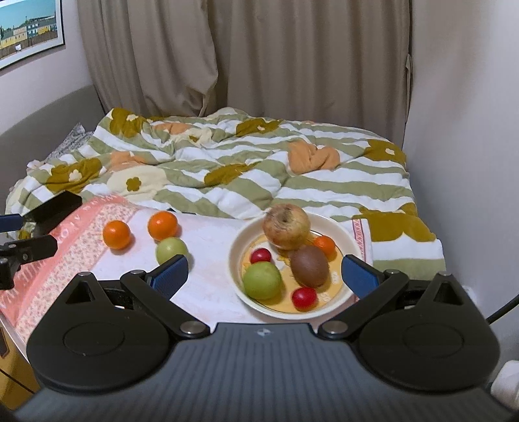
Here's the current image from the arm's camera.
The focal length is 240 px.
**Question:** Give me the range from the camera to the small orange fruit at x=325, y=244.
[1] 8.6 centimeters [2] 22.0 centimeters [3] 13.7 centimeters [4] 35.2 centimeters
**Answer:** [4]

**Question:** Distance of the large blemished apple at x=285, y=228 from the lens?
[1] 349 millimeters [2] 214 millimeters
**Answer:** [1]

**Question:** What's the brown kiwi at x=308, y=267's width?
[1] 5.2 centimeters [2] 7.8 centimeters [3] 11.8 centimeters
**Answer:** [1]

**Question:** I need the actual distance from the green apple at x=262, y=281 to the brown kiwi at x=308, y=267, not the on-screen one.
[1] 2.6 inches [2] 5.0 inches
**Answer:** [1]

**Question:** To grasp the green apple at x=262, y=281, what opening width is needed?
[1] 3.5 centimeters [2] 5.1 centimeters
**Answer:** [2]

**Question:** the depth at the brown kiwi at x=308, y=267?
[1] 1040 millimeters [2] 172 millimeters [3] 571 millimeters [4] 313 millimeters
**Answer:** [4]

